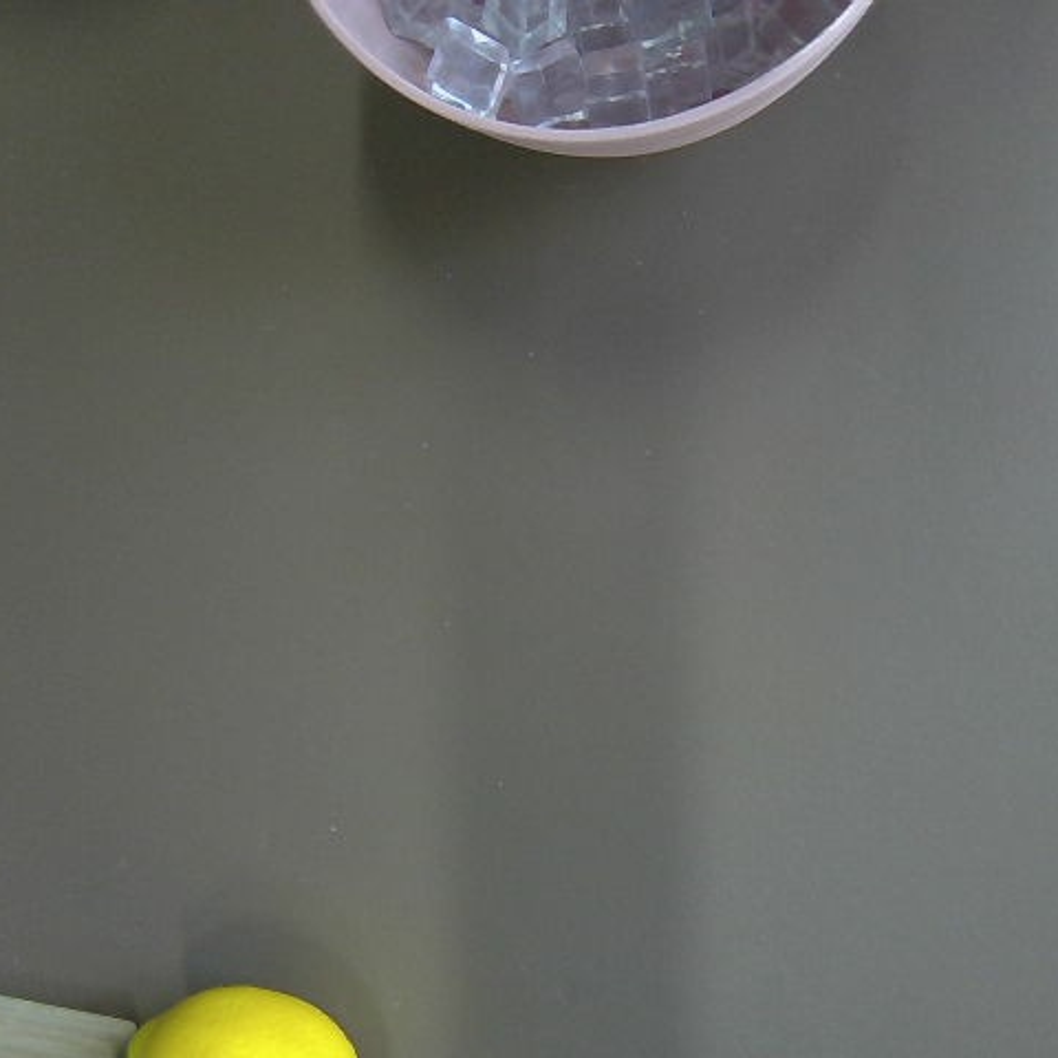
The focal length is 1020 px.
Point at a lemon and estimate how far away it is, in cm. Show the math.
Position in the image: (236, 1019)
Opposite edges: (148, 1021), (333, 1021)
Apparent size = 333 - 148 = 185 px
Actual size ≈ 6.9 cm
Distance from the camera = focal length × actual size / apparent size = 1020 × 6.9 / 185 = 38.0 cm
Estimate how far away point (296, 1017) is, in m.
0.391
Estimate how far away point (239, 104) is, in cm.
39.8
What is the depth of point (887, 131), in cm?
36.0
